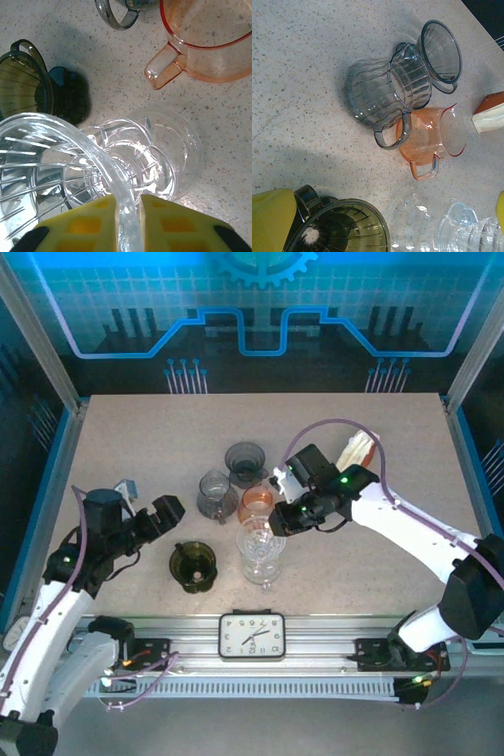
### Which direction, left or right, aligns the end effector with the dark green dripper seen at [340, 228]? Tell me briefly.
Going by the photo, left.

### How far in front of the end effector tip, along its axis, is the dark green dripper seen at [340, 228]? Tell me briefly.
0.086 m from the fingertips.

